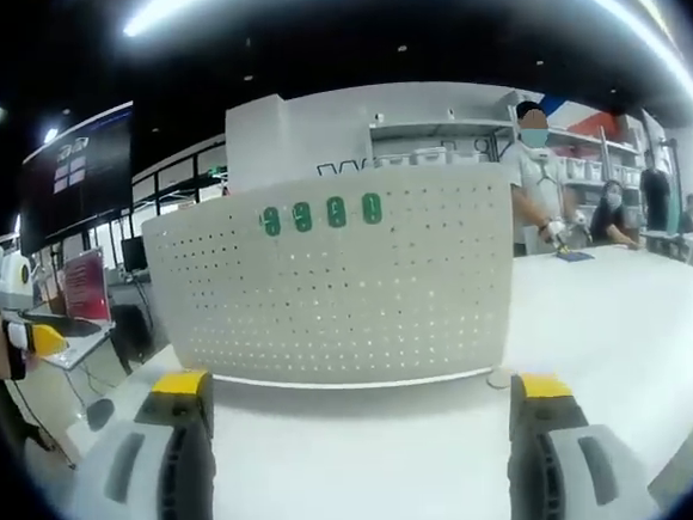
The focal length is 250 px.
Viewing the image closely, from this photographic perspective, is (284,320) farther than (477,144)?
No

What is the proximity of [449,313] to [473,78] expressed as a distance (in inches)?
124.62

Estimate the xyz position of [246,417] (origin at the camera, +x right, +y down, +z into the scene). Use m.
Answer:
(-0.179, 0.277, 0.358)

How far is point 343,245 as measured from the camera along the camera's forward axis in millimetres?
369

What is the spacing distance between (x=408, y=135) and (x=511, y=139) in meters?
1.285

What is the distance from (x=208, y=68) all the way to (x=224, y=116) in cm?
111.4

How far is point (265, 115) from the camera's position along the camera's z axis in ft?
8.218

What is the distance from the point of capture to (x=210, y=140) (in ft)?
10.850

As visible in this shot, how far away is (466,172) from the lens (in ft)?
1.061

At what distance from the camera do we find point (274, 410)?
380 millimetres

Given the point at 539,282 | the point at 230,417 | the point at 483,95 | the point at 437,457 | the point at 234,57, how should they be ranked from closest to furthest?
the point at 437,457 → the point at 230,417 → the point at 539,282 → the point at 234,57 → the point at 483,95

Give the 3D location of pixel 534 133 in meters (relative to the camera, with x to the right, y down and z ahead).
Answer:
(1.125, -0.770, 1.067)

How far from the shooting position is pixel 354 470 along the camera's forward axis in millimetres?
246

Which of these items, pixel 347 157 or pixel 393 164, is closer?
pixel 393 164

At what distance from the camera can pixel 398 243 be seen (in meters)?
0.357

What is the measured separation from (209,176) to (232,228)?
3.945 m

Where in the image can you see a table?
(630, 300)

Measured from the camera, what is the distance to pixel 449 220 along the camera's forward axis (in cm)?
34.1
